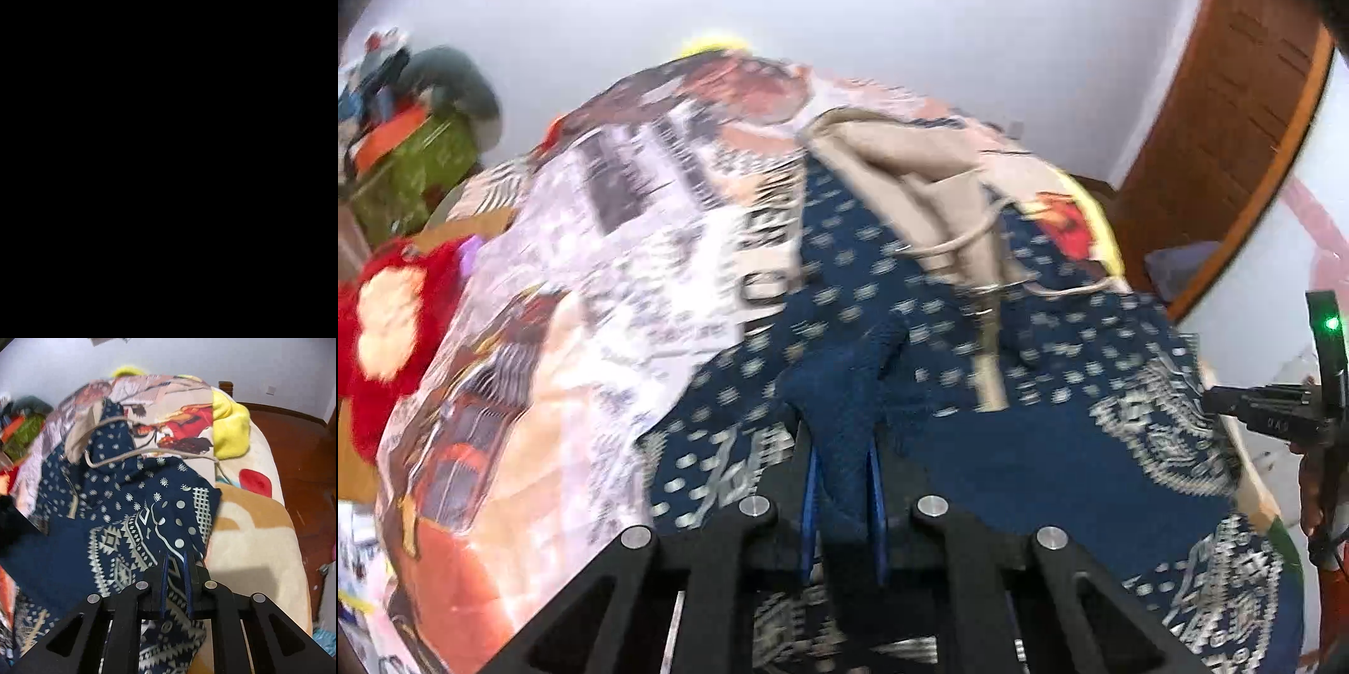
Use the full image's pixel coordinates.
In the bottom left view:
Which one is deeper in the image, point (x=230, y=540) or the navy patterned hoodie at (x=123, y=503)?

navy patterned hoodie at (x=123, y=503)

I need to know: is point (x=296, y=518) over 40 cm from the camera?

yes

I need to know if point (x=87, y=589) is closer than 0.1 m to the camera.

no

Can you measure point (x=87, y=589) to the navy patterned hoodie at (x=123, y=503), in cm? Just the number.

13.0

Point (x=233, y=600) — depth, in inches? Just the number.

2.3

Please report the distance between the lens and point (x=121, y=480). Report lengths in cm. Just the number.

21.3

